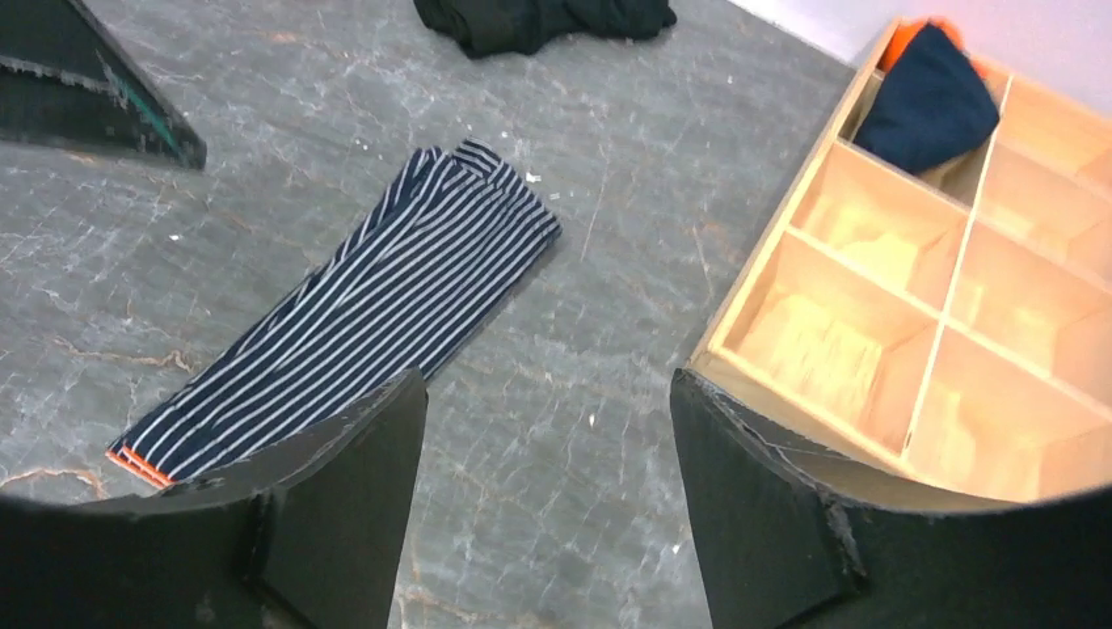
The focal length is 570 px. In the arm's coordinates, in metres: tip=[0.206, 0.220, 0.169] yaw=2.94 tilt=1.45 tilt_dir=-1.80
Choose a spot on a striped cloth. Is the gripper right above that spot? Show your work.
Striped cloth: at (380, 313)
Where the gripper would land: (498, 517)
Error right in the picture ≈ -0.071 m
Error up in the picture ≈ 0.103 m
Picture right, in the arm's axes = (cos(yaw), sin(yaw)) = (cos(2.94), sin(2.94)) = (-0.980, 0.200)
Picture up, in the arm's axes = (-sin(yaw), cos(yaw)) = (-0.200, -0.980)
Move = error right × picture right + error up × picture up = -0.071 × (-0.980, 0.200) + 0.103 × (-0.200, -0.980) = (0.049, -0.115) m
Target = tip + move = (0.206, 0.220) + (0.049, -0.115) = (0.255, 0.105) m
Distance to move = √(0.049² + (-0.115)²) = 0.125 m
Lined up (within 0.02 m)? 0.125 ≥ 0.02, so no
